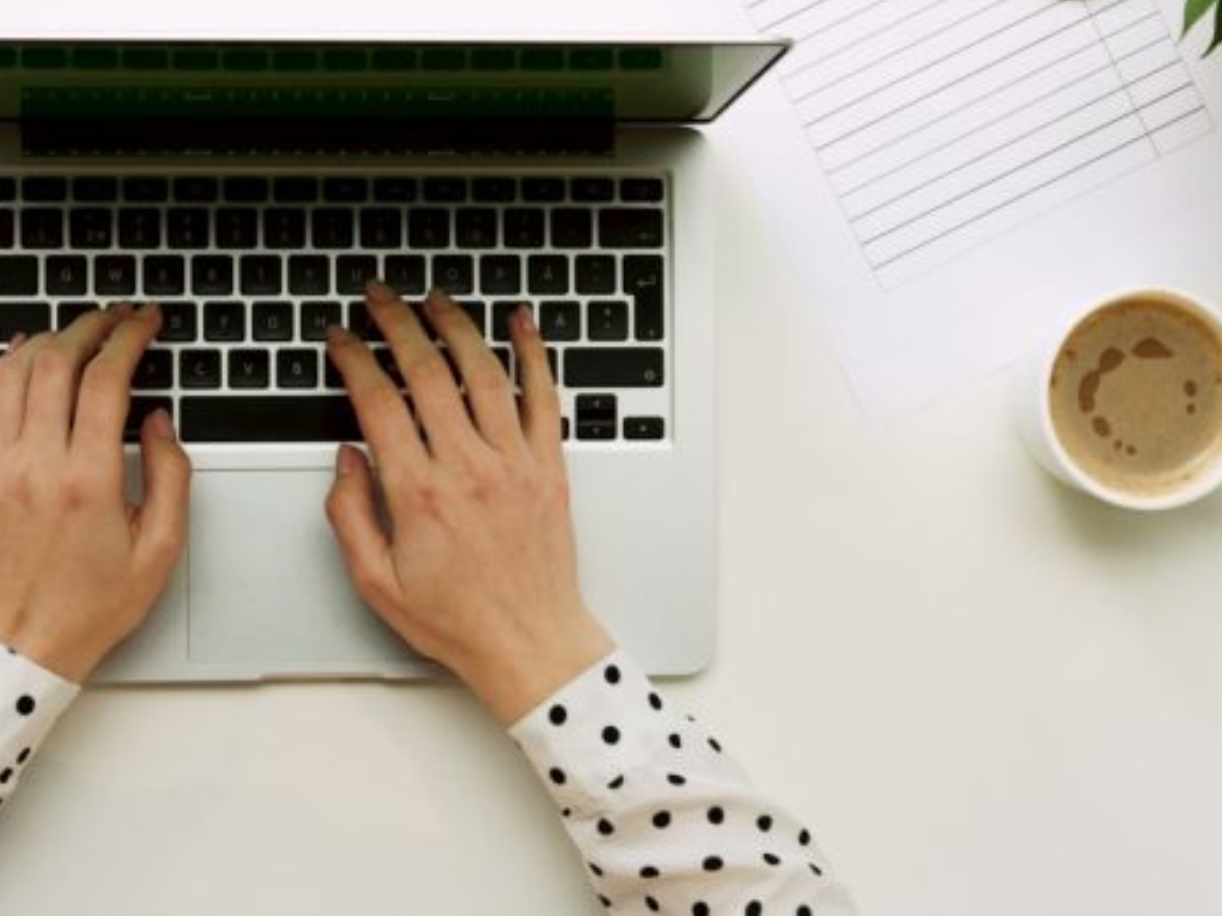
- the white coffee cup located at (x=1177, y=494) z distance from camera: 26.2 in.
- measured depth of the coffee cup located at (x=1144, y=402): 26.8 in.
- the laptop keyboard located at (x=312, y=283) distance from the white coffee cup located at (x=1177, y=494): 13.7 in.
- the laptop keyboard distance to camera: 26.0 in.
